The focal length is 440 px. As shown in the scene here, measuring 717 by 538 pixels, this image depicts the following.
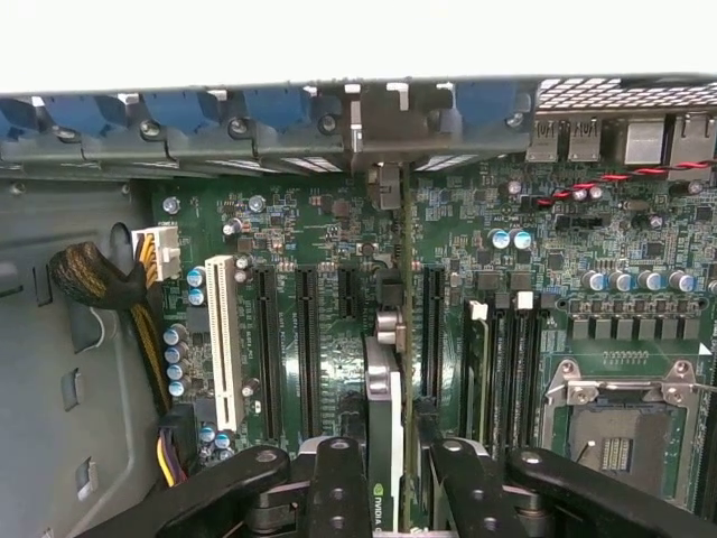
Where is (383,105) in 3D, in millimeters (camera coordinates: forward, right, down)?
(97, 6, -37)

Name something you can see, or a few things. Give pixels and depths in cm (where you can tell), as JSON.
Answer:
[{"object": "green motherboard", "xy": [335, 241], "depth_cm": 21.2}, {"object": "gpu", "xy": [383, 430]}, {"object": "processor socket", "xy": [621, 430], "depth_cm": 22.1}]

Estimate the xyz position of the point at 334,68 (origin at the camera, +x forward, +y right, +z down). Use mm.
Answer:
(57, -3, -27)

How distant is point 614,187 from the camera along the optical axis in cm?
20.3

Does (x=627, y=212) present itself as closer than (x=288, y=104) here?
No

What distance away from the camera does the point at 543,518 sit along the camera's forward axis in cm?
9.2

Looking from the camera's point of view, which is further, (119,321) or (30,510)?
(119,321)

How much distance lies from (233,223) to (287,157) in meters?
0.110

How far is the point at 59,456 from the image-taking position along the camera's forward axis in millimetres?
162

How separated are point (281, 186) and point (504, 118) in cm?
13.6

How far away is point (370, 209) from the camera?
0.685 feet

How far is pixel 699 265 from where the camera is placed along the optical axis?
8.16 inches

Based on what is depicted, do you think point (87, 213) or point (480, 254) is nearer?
point (87, 213)

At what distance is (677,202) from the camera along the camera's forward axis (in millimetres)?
203

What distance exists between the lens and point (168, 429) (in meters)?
0.210

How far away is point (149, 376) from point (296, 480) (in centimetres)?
15.3

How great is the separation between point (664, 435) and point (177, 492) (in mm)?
239

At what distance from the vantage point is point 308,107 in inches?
3.57
